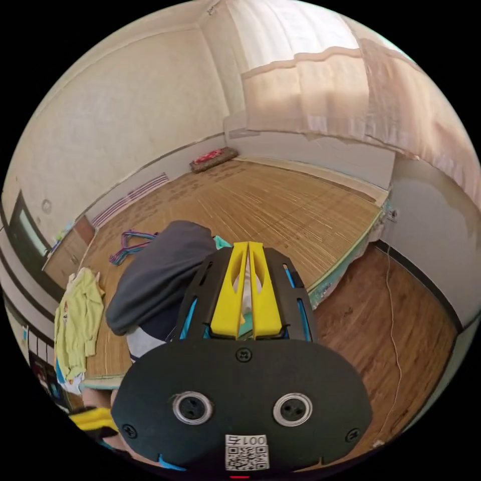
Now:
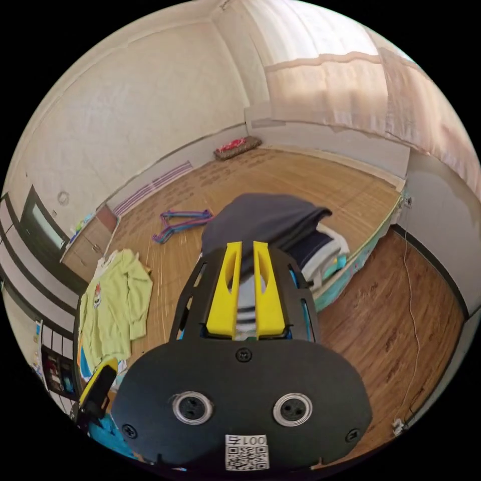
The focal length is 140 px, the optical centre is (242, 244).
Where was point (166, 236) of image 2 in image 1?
[121, 258]
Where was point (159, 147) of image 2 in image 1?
[135, 158]
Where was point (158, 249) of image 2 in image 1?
[114, 271]
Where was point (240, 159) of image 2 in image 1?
[211, 171]
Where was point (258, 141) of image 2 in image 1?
[234, 152]
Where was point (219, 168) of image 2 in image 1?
[190, 181]
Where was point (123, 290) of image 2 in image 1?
[83, 309]
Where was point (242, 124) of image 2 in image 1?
[221, 134]
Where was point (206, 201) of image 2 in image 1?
[165, 220]
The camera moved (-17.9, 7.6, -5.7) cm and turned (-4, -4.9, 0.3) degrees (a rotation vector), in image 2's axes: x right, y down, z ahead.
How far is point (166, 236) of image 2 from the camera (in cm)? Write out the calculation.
Match in image 1: (121, 258)
Lens distortion: too large to triangulate
Estimated depth: about 70.7 cm
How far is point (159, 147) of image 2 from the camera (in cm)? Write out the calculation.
Match in image 1: (135, 158)
Lens distortion: too large to triangulate
Estimated depth: about 134.8 cm
